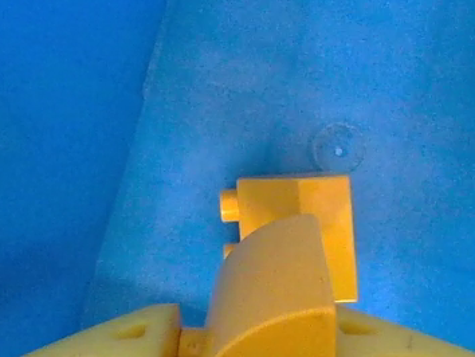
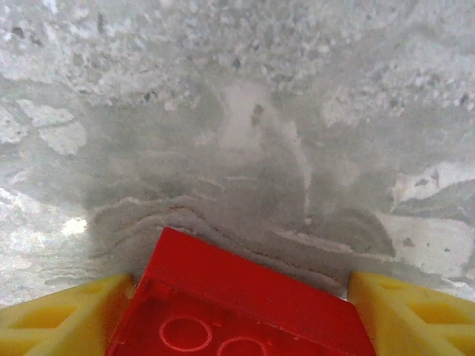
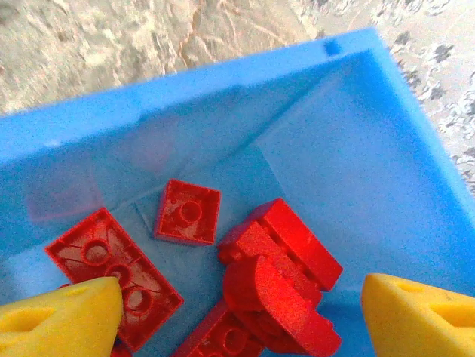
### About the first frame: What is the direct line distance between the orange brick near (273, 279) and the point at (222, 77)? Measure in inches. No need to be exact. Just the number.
4

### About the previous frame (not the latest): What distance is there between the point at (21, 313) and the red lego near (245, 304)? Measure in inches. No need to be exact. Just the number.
2

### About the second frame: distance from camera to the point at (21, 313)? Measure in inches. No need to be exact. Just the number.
3

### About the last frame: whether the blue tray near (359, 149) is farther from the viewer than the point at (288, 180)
no

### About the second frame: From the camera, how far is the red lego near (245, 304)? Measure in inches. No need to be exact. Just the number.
3

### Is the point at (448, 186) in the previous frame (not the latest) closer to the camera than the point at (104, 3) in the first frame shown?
yes

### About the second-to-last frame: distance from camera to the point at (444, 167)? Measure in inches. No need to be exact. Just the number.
3

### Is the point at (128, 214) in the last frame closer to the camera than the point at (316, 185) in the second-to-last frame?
no

